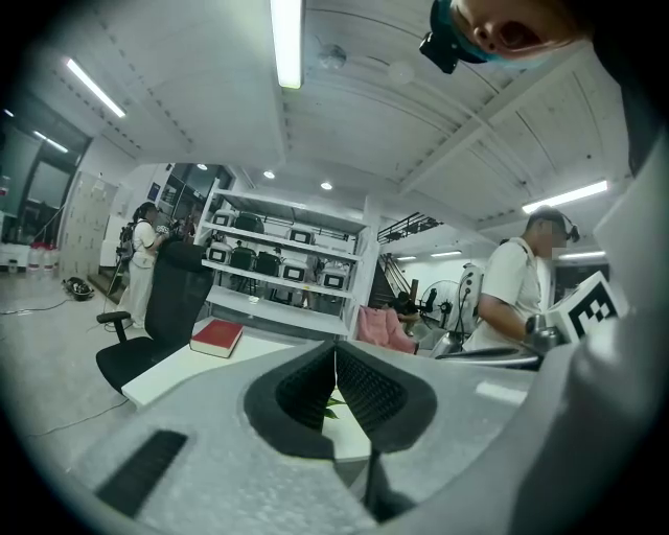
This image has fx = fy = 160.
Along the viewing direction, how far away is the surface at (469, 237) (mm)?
Approximately 3567 mm.
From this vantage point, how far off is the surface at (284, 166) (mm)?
Approximately 2263 mm.
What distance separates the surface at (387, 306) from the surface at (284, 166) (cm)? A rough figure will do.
Approximately 326 cm.
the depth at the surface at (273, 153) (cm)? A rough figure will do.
Approximately 219 cm.
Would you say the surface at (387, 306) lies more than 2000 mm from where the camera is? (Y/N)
Y.
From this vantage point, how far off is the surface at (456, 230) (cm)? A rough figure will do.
Approximately 357 cm.
